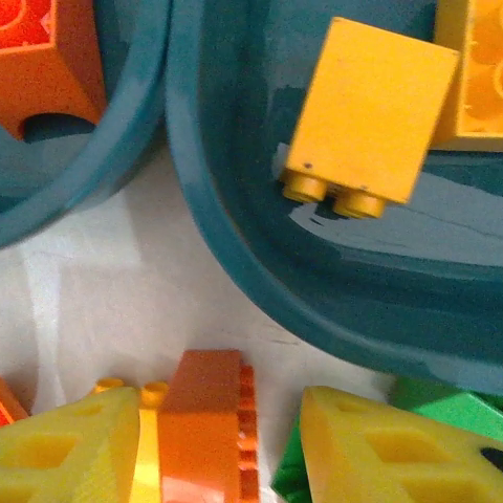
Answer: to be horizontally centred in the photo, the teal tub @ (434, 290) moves left.
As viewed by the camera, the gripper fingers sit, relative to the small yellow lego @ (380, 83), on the left.
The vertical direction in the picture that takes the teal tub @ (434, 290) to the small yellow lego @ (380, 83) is up.
